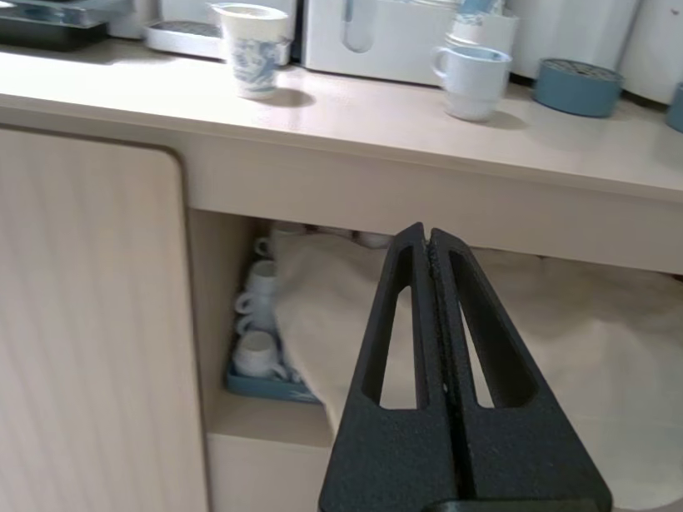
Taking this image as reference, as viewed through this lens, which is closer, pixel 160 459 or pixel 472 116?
pixel 472 116

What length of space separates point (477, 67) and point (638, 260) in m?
0.29

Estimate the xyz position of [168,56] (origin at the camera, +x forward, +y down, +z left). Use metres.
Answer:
(0.752, -0.267, 0.228)

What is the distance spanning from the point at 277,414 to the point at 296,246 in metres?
0.27

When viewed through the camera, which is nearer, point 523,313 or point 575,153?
point 575,153

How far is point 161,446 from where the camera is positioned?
0.83 m

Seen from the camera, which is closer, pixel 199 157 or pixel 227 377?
pixel 199 157

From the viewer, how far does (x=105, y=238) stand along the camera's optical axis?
64.0 centimetres

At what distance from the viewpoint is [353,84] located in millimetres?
734

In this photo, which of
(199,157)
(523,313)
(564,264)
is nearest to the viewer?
(199,157)

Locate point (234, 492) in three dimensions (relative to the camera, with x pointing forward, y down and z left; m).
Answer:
(0.908, 0.390, 0.175)

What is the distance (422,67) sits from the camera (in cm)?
74.8

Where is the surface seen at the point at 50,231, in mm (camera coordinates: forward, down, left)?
(643, -27, 327)

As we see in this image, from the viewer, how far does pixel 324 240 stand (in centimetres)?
89.6

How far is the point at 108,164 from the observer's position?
23.22 inches

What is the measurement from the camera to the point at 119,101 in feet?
1.92

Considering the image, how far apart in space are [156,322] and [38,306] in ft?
0.48

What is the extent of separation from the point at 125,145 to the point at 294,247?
36.6cm

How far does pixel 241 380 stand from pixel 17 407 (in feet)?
1.04

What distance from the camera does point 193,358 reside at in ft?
2.39

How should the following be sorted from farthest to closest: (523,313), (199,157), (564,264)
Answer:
(564,264) → (523,313) → (199,157)

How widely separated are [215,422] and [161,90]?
1.608ft

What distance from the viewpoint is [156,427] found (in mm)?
811
